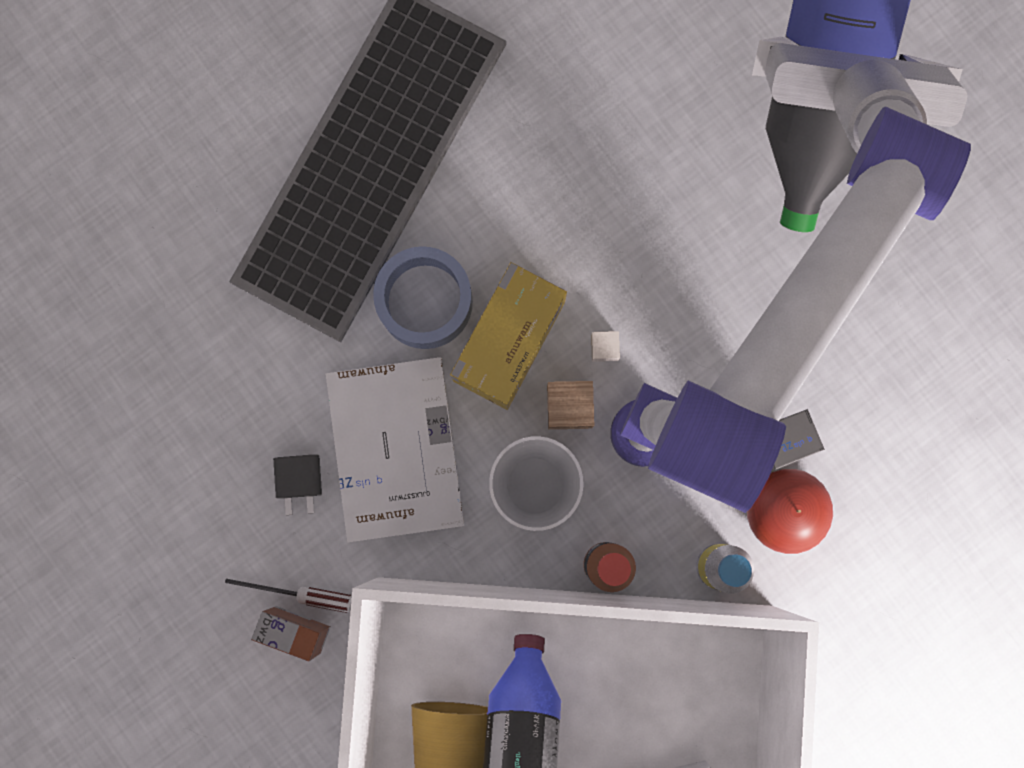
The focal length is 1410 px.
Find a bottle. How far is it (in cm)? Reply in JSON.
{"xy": [609, 566], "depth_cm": 130.0}
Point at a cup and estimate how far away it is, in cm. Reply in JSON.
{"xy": [536, 483], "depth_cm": 143.1}
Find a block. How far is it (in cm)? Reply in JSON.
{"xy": [605, 346], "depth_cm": 142.1}
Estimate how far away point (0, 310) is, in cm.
145.5
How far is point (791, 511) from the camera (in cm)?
135.4
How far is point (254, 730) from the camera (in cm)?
141.4
